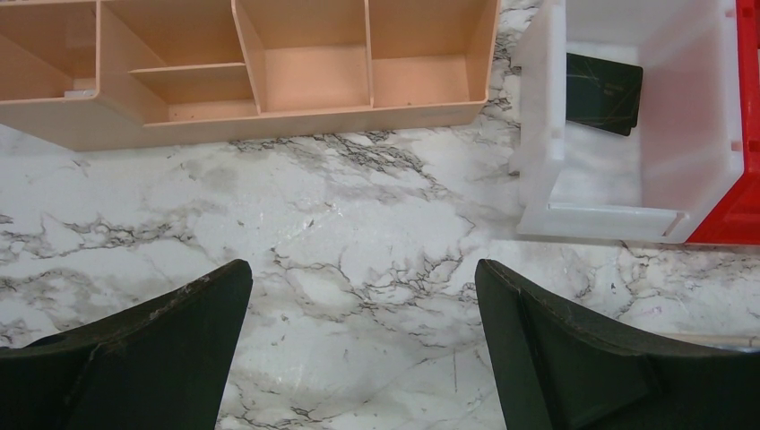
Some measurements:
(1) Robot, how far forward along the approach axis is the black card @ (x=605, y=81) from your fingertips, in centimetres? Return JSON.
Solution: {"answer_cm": 20.7}
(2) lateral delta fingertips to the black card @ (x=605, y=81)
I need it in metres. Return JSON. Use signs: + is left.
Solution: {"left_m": -0.191}
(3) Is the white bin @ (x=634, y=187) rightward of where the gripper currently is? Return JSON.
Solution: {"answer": true}
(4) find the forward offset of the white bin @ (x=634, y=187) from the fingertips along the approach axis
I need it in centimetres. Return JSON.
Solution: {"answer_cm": 13.6}
